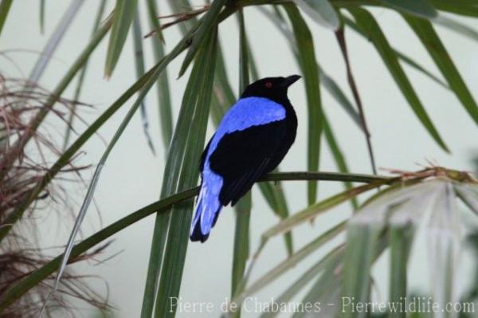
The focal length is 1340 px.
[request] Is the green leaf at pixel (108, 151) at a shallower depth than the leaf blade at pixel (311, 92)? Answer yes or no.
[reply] yes
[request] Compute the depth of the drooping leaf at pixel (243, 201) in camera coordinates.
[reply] That's 170.5 cm.
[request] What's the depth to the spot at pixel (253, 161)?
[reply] I'd say 156.4 cm.
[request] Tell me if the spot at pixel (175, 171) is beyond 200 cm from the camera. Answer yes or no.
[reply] no
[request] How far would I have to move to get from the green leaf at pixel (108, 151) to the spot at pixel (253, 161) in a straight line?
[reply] Straight line: 17.2 cm.
